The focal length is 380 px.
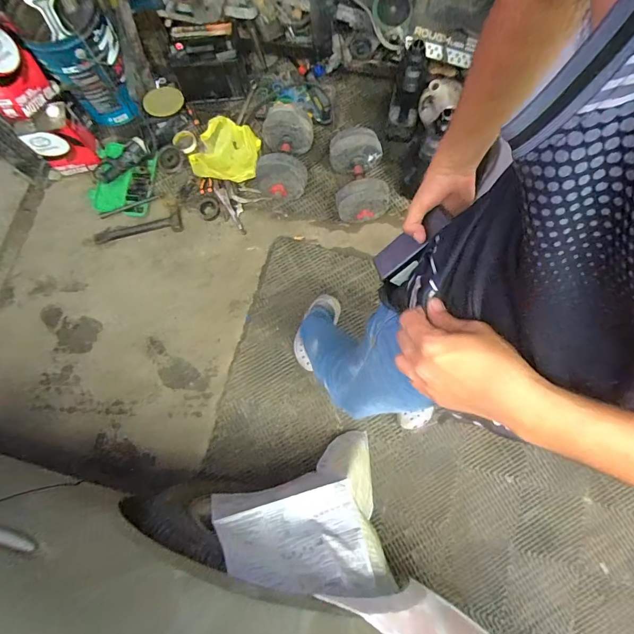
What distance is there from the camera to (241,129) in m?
1.441

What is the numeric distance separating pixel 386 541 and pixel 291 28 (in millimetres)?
1844

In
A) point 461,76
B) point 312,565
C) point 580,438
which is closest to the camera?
point 580,438

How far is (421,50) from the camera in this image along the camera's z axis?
1.283 metres

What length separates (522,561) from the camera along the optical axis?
1.169 m

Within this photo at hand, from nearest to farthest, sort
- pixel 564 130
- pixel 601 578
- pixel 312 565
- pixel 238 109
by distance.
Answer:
pixel 564 130, pixel 312 565, pixel 601 578, pixel 238 109

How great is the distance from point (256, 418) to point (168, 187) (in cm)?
93.9

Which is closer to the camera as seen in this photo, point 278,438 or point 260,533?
point 260,533

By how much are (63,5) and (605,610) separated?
258.3 centimetres

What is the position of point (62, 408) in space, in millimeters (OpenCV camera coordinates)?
(-867, 313, 1291)

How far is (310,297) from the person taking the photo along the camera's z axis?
1361 millimetres

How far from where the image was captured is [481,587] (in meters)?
1.152

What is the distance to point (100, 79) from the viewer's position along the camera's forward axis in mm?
1352

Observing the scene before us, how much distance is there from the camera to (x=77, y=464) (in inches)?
47.89

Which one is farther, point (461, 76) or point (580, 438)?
point (461, 76)

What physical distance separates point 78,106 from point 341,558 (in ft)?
5.601

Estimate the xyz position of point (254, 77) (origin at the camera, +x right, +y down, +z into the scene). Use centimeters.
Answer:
(-25.7, -98.6, 155.5)

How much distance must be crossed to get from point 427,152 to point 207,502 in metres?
1.188

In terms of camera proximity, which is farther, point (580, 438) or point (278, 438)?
point (278, 438)

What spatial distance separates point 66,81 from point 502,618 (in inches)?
88.39

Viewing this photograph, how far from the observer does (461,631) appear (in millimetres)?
736

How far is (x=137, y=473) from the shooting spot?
1212 millimetres

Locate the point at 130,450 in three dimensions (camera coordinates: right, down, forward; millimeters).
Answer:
(-615, 438, 1246)
